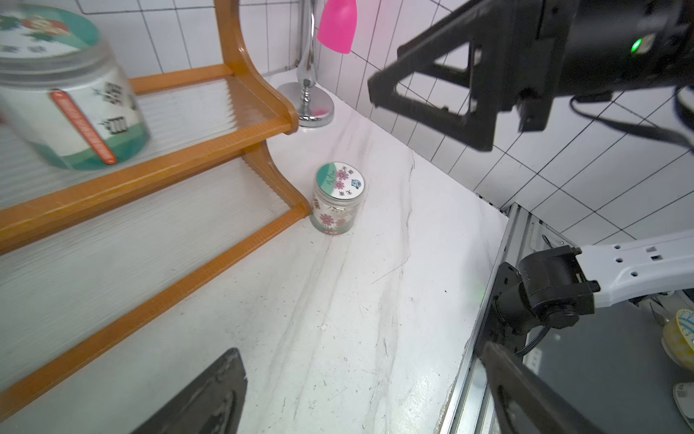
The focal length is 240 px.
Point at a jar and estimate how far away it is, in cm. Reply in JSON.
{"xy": [338, 186], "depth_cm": 36.3}
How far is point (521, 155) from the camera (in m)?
0.55
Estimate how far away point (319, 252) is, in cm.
39.0
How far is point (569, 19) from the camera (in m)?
0.12
